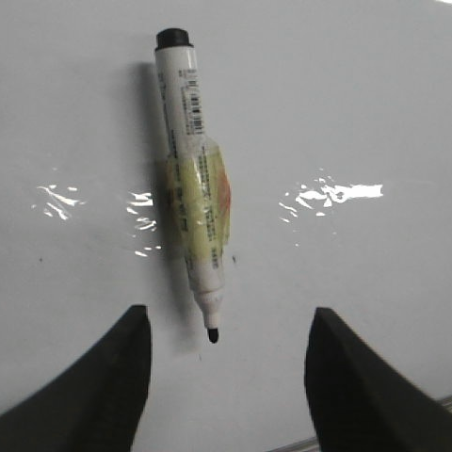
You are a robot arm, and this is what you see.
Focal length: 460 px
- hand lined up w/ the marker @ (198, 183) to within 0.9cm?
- no
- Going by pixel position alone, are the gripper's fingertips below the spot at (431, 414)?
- No.
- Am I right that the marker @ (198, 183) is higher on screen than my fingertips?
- Yes.
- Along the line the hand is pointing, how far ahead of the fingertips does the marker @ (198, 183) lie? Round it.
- Around 0.08m forward.
